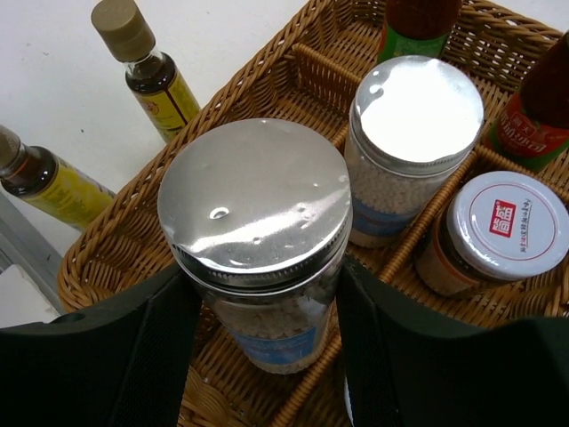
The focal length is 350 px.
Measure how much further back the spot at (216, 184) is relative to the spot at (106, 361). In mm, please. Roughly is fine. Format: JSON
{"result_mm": 34}

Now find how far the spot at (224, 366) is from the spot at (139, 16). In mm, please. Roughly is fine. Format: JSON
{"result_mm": 244}

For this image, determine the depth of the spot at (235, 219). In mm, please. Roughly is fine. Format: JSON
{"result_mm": 93}

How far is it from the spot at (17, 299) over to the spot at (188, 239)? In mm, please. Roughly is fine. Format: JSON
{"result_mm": 305}

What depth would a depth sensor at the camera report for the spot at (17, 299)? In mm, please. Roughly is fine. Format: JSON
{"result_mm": 303}

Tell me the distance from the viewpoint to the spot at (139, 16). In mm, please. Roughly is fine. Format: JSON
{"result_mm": 203}

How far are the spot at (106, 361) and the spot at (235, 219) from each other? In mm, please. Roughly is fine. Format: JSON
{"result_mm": 44}

